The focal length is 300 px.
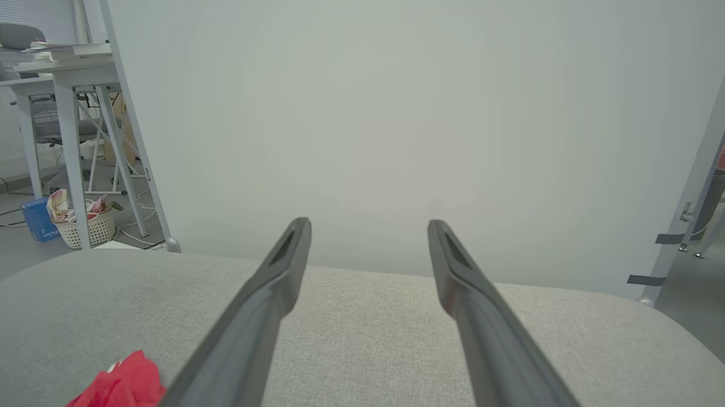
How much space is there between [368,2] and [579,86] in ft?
1.266

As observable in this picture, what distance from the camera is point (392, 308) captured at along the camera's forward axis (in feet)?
1.285

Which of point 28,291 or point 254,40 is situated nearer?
point 28,291

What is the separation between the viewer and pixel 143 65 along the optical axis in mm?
680

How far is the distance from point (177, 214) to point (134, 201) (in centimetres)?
84.5

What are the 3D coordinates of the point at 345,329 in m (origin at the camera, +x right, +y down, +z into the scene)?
(-0.021, 0.151, 0.354)

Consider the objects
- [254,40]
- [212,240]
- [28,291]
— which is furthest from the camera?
[212,240]

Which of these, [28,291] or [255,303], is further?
[28,291]

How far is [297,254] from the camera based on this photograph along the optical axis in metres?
0.093

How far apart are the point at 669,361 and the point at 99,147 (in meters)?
3.117

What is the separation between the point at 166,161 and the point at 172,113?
0.135 metres

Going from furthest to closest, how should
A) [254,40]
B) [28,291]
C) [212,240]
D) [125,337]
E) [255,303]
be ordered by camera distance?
[212,240] > [254,40] > [28,291] > [125,337] > [255,303]

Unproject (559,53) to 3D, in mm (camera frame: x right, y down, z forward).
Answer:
(321, -246, 472)

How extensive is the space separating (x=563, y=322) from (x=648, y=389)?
0.333ft

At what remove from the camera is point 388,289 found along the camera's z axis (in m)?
0.442

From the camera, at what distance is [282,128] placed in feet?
2.106

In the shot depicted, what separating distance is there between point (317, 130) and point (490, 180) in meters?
0.361

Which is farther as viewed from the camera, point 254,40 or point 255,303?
point 254,40

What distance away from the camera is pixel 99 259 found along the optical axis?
528mm

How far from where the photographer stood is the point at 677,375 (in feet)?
0.968

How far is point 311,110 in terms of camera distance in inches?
24.02

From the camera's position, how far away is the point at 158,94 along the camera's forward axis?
0.695m

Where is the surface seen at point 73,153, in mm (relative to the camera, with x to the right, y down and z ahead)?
(-1064, -185, 1028)
